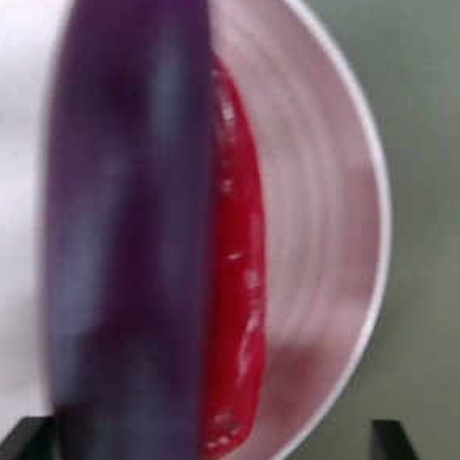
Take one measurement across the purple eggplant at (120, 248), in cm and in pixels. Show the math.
Actual size ≈ 3.9 cm
Edges: (41, 245), (210, 252)
Size in pixels = √((210 - 41)² + (252 - 245)²) = 169 px
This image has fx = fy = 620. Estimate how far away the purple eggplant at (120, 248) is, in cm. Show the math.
Distance = focal length · actual size / size in pixels = 620 · 3.9 / 169 = 14.3 cm
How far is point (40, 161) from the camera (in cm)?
18.3
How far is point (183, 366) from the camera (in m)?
0.143
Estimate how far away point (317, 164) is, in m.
0.190
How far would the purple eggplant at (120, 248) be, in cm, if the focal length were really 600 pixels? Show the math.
Distance = focal length · actual size / size in pixels = 600 · 3.9 / 169 = 13.8 cm
